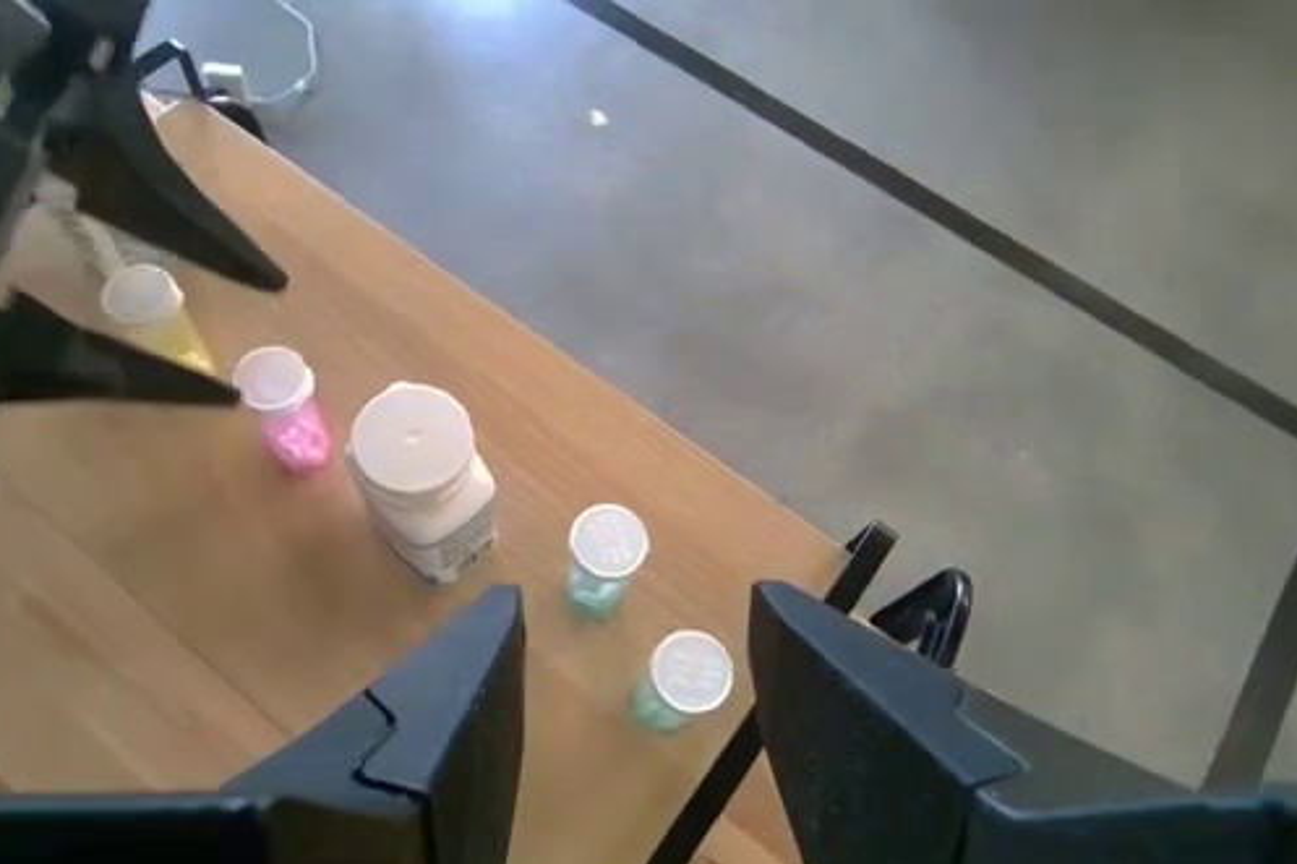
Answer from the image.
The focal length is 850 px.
**Question:** For a robot that picked up the pink bottle, which way would it carry it to reach the white cap at (690, 656), left or right in the frame?
**Answer:** right

**Question:** Would the robot find the white cap at (690, 656) narrow enough for its fingers, which open to 5 centimeters? (Y/N)
**Answer:** Y

**Question:** Which vertical direction in the image is the white cap at (690, 656) from the pink bottle? Answer up or down.
**Answer:** down

